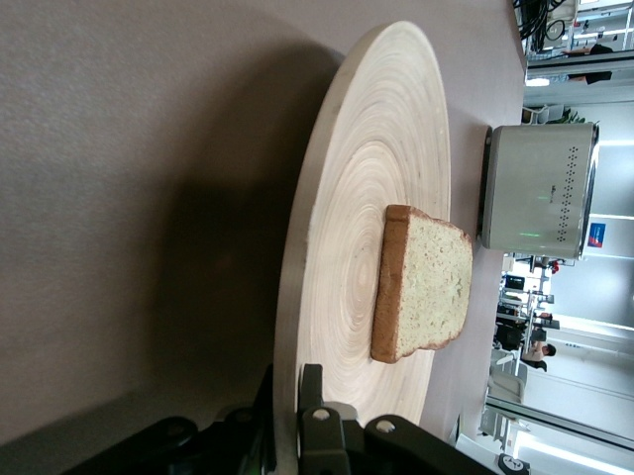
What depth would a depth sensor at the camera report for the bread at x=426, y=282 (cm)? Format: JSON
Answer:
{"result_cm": 29.9}
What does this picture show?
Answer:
A black gripper holds the edge of a wooden plate with a slice of bread on it, with a pale toaster-like appliance and a bright room with people behind.
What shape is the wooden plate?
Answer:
The wooden plate is round and flat.
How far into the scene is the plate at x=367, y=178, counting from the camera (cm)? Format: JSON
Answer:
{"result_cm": 23.1}
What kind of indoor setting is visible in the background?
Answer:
A bright office or lab
